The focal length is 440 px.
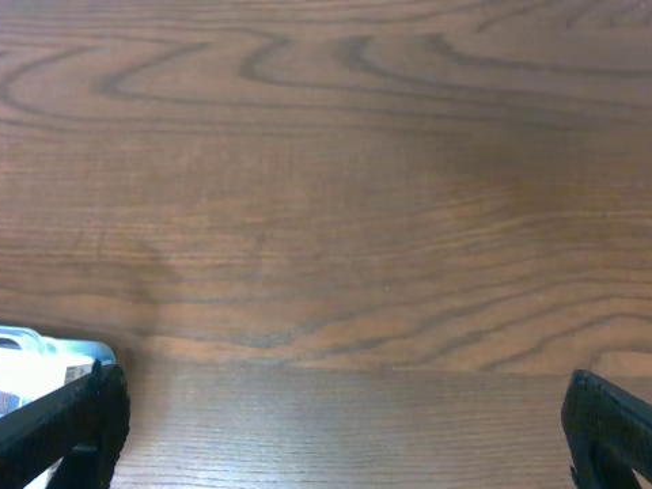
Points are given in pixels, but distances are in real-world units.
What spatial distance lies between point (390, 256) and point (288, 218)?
89 mm

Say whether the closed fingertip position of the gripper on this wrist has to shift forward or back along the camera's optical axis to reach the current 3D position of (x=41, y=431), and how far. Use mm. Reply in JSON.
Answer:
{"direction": "back", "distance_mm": 24}

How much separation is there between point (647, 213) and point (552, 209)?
0.235 feet

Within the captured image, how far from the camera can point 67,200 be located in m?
0.394

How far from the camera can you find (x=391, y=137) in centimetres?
36.8

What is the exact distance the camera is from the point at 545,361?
313mm

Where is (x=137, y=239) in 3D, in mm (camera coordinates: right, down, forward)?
(-158, -4, 377)

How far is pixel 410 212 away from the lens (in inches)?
13.84

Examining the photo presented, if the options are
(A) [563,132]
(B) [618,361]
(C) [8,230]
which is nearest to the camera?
(B) [618,361]

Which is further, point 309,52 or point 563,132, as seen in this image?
point 309,52

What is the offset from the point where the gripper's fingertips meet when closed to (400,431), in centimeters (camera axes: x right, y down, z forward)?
(5.0, 10.1, 22.2)

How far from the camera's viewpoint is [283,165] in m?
0.375

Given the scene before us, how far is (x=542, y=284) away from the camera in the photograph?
32.6 centimetres

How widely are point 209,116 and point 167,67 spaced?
0.068m

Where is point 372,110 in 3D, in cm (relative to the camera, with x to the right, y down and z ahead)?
(4.1, -11.5, 37.5)

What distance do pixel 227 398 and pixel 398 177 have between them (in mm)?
219

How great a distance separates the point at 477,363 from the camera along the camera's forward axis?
0.320 m

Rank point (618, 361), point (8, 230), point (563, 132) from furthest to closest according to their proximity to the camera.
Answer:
1. point (8, 230)
2. point (563, 132)
3. point (618, 361)

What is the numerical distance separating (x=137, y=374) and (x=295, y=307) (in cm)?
13.5

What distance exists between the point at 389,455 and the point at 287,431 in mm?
76

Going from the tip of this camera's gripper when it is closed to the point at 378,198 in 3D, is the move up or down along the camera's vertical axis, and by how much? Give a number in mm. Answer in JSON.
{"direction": "up", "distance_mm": 71}

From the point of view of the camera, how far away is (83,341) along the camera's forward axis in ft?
1.097

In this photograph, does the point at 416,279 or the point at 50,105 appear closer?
the point at 416,279

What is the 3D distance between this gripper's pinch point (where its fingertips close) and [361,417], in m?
0.246

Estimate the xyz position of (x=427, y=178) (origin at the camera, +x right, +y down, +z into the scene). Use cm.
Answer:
(8.3, -5.4, 35.6)

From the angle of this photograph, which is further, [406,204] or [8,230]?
[8,230]

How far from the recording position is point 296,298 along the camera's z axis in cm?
34.8
